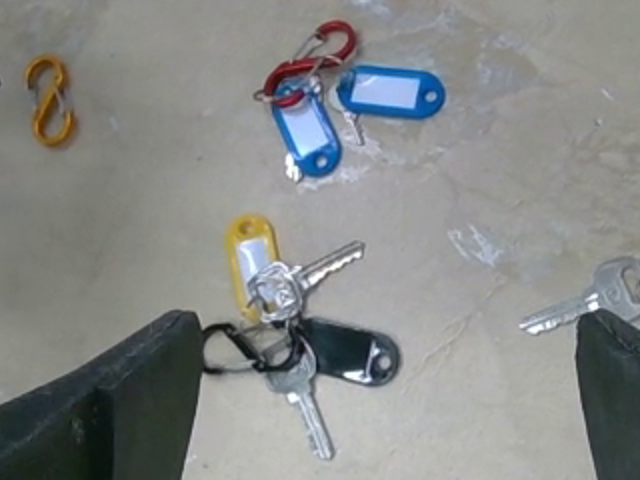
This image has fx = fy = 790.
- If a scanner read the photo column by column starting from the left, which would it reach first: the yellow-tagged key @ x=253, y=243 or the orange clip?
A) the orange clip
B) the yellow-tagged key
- A) the orange clip
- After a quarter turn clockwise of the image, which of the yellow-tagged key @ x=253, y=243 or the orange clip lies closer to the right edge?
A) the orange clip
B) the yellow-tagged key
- A) the orange clip
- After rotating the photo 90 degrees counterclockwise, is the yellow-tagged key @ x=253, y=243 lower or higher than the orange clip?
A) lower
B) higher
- B) higher
